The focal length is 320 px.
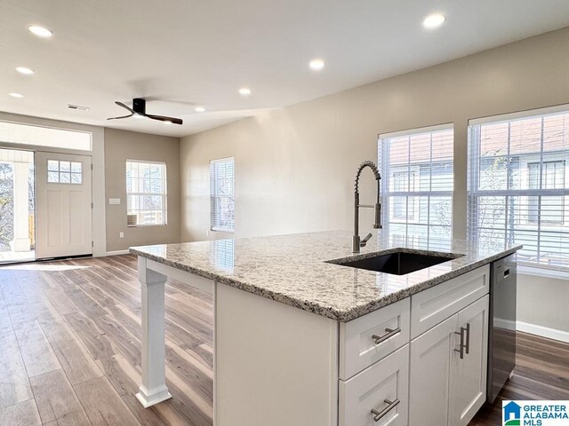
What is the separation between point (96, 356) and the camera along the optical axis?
246 centimetres

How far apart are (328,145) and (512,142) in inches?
86.0

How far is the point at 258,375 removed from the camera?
1109mm

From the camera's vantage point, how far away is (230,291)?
1.22m

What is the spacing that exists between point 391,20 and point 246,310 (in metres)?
2.62

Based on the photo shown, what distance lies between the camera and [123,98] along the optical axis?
471 centimetres

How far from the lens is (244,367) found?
117cm

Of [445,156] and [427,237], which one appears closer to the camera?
[427,237]

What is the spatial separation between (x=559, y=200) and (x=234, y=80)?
359cm

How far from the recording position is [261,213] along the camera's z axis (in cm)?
573

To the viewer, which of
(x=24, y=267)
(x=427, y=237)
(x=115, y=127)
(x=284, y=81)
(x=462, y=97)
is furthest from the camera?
(x=115, y=127)

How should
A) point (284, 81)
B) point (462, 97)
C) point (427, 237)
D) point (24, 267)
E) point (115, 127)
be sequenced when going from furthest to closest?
point (115, 127) → point (24, 267) → point (284, 81) → point (462, 97) → point (427, 237)

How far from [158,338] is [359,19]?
2763 millimetres

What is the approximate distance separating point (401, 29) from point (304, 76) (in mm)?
1335

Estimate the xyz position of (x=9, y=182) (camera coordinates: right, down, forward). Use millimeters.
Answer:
(-6038, -673, 7051)

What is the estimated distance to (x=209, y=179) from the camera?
22.8 feet

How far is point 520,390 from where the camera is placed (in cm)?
202

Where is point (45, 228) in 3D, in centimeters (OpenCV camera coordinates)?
(-445, 29, 600)

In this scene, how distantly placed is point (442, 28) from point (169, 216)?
22.0ft

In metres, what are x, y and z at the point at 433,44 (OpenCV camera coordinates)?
(1.41, -1.60, 3.05)

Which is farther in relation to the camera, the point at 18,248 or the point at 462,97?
the point at 18,248

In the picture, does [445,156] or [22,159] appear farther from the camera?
[22,159]

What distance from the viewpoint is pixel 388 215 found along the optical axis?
13.4 ft
